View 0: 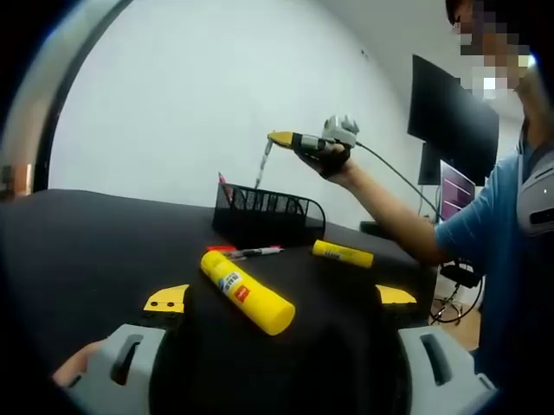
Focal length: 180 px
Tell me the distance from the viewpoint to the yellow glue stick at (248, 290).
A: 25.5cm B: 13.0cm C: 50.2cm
B: 13.0cm

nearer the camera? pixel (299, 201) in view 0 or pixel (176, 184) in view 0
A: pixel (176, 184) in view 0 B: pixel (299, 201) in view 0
B: pixel (299, 201) in view 0

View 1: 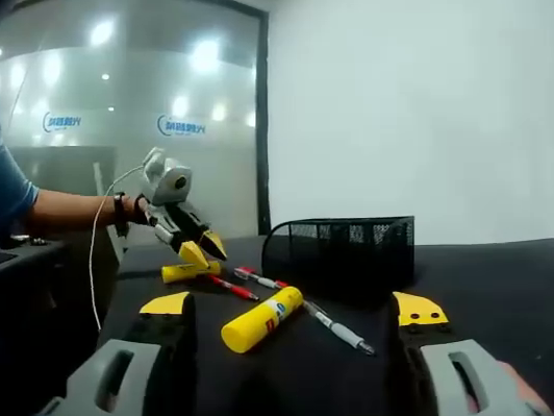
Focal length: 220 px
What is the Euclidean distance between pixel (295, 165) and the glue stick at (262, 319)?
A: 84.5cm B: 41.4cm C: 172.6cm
A: 84.5cm

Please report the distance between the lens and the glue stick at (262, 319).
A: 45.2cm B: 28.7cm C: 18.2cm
C: 18.2cm

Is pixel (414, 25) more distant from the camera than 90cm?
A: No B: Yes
A: No

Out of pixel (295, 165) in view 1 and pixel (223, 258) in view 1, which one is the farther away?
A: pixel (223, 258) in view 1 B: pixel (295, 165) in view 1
B: pixel (295, 165) in view 1

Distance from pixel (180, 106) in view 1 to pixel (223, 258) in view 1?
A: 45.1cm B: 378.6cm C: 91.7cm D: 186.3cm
C: 91.7cm

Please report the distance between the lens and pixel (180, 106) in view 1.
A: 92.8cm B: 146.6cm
A: 92.8cm

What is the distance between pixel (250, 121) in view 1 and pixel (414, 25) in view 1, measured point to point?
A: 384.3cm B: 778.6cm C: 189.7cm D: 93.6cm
D: 93.6cm

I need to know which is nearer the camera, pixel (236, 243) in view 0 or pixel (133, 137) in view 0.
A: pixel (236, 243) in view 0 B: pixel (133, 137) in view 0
A: pixel (236, 243) in view 0

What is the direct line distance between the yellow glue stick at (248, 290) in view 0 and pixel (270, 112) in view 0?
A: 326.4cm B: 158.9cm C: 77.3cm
C: 77.3cm

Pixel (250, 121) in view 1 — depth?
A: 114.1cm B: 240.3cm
A: 114.1cm

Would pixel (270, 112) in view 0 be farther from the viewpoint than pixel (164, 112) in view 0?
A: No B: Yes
B: Yes

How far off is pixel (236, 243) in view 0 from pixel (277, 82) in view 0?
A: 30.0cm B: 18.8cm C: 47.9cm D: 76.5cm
D: 76.5cm

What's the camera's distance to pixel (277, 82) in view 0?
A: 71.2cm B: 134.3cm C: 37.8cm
A: 71.2cm

